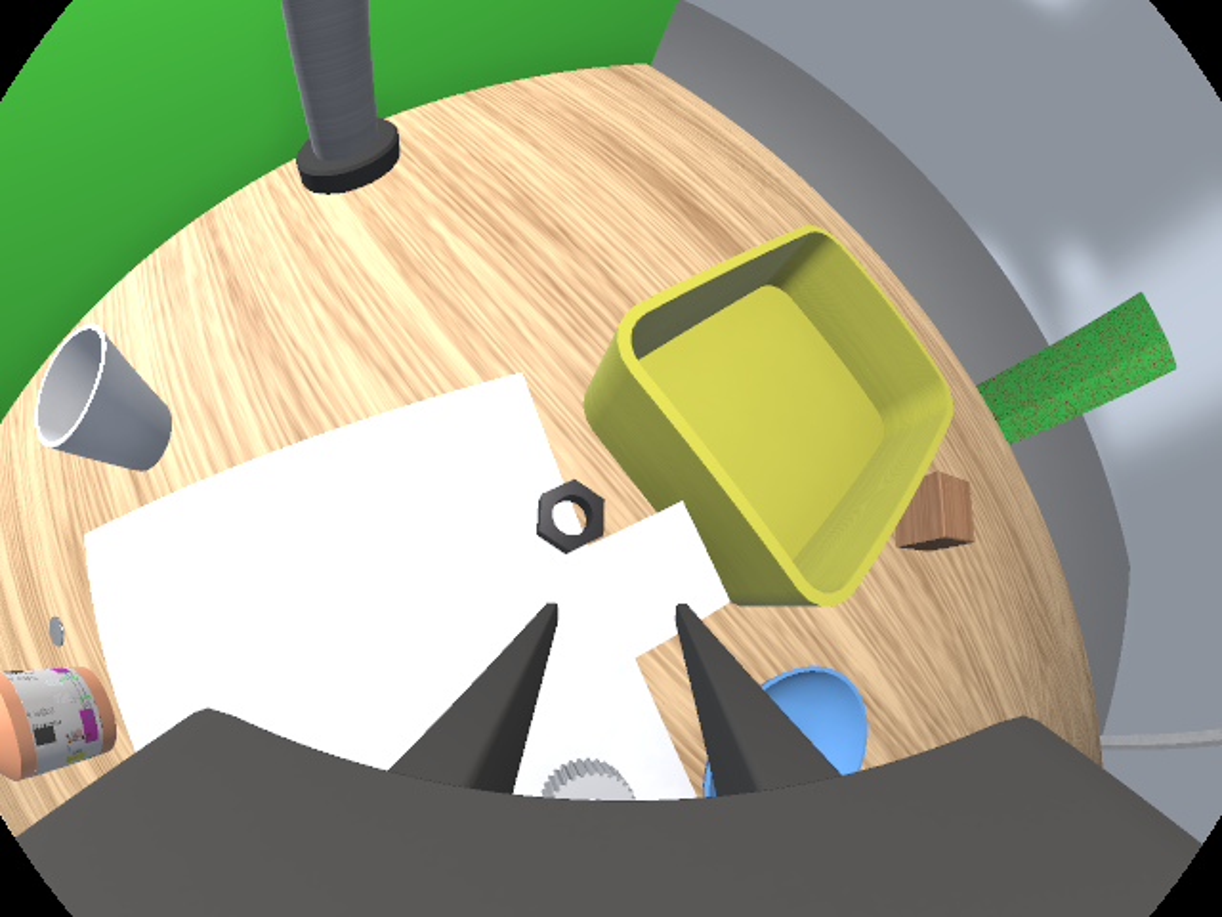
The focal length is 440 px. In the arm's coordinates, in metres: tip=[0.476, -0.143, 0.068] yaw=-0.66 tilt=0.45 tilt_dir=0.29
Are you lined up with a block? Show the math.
Block: at (600, 600)
Spot straight below the gripper: (578, 606)
Error right in the picture ≈ 0.010 m
Error up in the picture ≈ 0.002 m
Picture right, in the arm's axes = (cos(yaw), sin(yaw)) = (cos(-0.66), sin(-0.66)) = (0.790, -0.613)
Picture up, in the arm's axes = (-sin(yaw), cos(yaw)) = (0.613, 0.790)
Move = error right × picture right + error up × picture up = 0.010 × (0.790, -0.613) + 0.002 × (0.613, 0.790) = (0.009, -0.005) m
Target = tip + move = (0.476, -0.143) + (0.009, -0.005) = (0.485, -0.148) m
Distance to move = √(0.009² + (-0.005)²) = 0.010 m
Lined up (within 0.02 m)? 0.010 < 0.02, so yes
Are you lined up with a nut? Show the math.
Nut: at (589, 509)
Spot straight below the gripper: (578, 606)
Error right in the picture ≈ 0.010 m
Error up in the picture ≈ 0.048 m
Picture right, in the arm's axes = (cos(yaw), sin(yaw)) = (cos(-0.66), sin(-0.66)) = (0.790, -0.613)
Picture up, in the arm's axes = (-sin(yaw), cos(yaw)) = (0.613, 0.790)
Move = error right × picture right + error up × picture up = 0.010 × (0.790, -0.613) + 0.048 × (0.613, 0.790) = (0.037, 0.032) m
Target = tip + move = (0.476, -0.143) + (0.037, 0.032) = (0.513, -0.111) m
Distance to move = √(0.037² + 0.032²) = 0.049 m
Lined up (within 0.02 m)? 0.049 ≥ 0.02, so no
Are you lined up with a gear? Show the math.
Gear: at (587, 782)
Spot straight below the gripper: (578, 606)
Error right in the picture ≈ 0.009 m
Error up in the picture ≈ -0.092 m
Picture right, in the arm's axes = (cos(yaw), sin(yaw)) = (cos(-0.66), sin(-0.66)) = (0.790, -0.613)
Picture up, in the arm's axes = (-sin(yaw), cos(yaw)) = (0.613, 0.790)
Move = error right × picture right + error up × picture up = 0.009 × (0.790, -0.613) + (-0.092) × (0.613, 0.790) = (-0.049, -0.078) m
Target = tip + move = (0.476, -0.143) + (-0.049, -0.078) = (0.427, -0.221) m
Distance to move = √((-0.049)² + (-0.078)²) = 0.092 m
Lined up (within 0.02 m)? 0.092 ≥ 0.02, so no
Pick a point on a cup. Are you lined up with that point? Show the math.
Cup: at (132, 405)
Spot straight below the gripper: (578, 606)
Error right in the picture ≈ -0.257 m
Error up in the picture ≈ 0.070 m
Picture right, in the arm's axes = (cos(yaw), sin(yaw)) = (cos(-0.66), sin(-0.66)) = (0.790, -0.613)
Picture up, in the arm's axes = (-sin(yaw), cos(yaw)) = (0.613, 0.790)
Move = error right × picture right + error up × picture up = -0.257 × (0.790, -0.613) + 0.070 × (0.613, 0.790) = (-0.160, 0.213) m
Target = tip + move = (0.476, -0.143) + (-0.160, 0.213) = (0.316, 0.070) m
Distance to move = √((-0.160)² + 0.213²) = 0.266 m
Lined up (within 0.02 m)? 0.266 ≥ 0.02, so no
